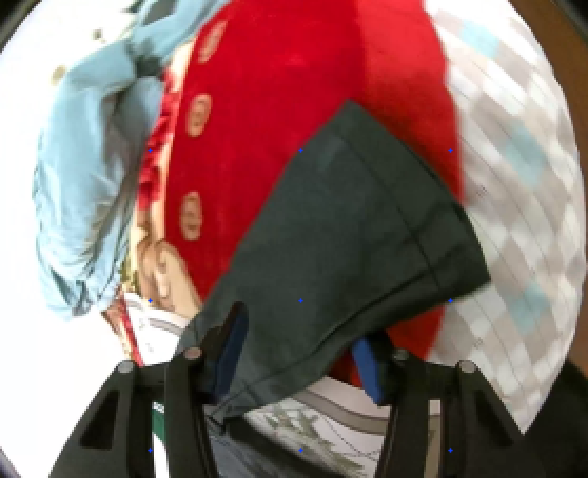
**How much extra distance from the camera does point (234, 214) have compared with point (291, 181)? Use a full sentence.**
Point (234, 214) is farther from the camera than point (291, 181) by 1.4 in.

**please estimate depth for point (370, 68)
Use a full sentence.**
Point (370, 68) has a depth from the camera of 4.0 in.

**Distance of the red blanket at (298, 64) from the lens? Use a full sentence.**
Seen from the camera, the red blanket at (298, 64) lies at a depth of 5.0 in.

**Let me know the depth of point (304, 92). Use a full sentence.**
The estimated depth of point (304, 92) from the camera is 4.9 in.

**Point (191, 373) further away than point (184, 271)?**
No.

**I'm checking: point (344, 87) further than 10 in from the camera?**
No.

